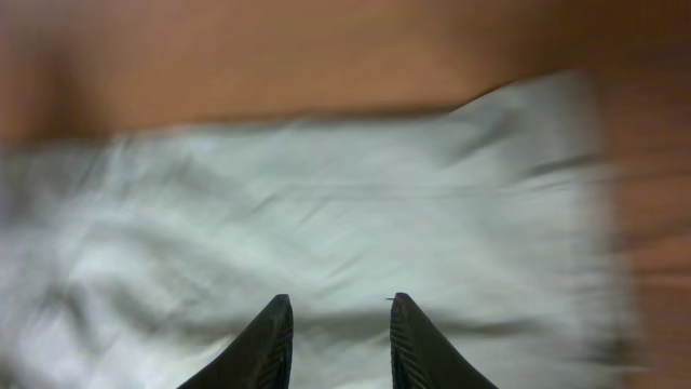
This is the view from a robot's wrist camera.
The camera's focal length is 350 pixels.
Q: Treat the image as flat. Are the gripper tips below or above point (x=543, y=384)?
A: In the image, the gripper tips are above point (x=543, y=384).
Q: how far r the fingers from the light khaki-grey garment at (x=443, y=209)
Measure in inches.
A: Close to 5.3 inches.
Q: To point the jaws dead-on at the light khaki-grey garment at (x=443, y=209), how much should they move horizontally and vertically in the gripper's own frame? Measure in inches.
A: It's 2.4 inches to the right and 1.0 inches down.
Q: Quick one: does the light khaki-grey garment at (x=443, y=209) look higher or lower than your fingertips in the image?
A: The light khaki-grey garment at (x=443, y=209) is higher in the image.
